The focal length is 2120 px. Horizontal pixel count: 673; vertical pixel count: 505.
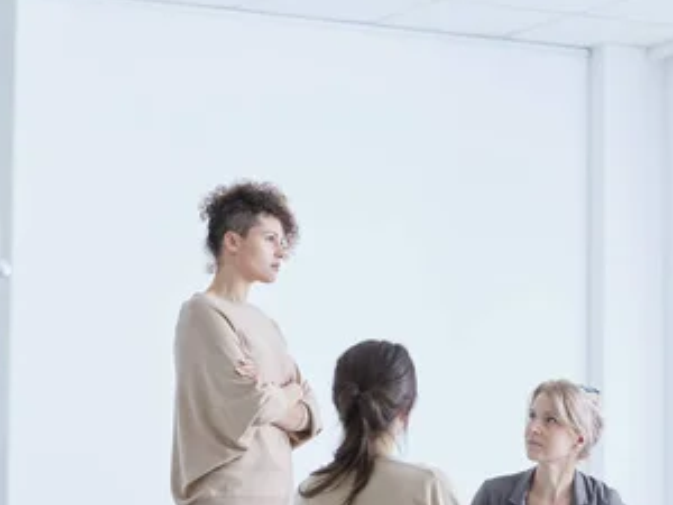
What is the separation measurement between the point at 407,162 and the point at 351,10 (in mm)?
663

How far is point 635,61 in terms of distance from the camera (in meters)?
8.64

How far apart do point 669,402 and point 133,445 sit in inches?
90.9

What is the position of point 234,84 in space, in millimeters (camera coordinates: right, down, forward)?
(-377, -622, 7854)

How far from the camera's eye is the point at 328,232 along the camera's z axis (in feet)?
26.3

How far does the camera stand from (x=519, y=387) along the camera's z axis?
330 inches

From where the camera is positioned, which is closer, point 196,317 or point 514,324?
point 196,317

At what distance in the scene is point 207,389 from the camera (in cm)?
505

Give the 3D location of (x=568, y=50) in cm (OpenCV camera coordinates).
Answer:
(95, -82, 865)

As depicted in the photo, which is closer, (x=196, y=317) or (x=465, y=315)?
(x=196, y=317)

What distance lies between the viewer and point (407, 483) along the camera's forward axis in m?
4.41

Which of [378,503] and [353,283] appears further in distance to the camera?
[353,283]

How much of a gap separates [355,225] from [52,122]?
4.21ft

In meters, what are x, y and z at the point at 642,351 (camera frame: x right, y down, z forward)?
(1.24, 0.40, 8.55)

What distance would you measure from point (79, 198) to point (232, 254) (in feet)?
7.73

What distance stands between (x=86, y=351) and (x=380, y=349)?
10.0 ft

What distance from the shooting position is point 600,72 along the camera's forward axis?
8614mm

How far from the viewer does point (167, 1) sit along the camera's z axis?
774cm

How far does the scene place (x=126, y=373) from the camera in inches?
297

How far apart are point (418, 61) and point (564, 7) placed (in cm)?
64

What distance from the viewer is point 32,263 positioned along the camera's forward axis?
7413 millimetres
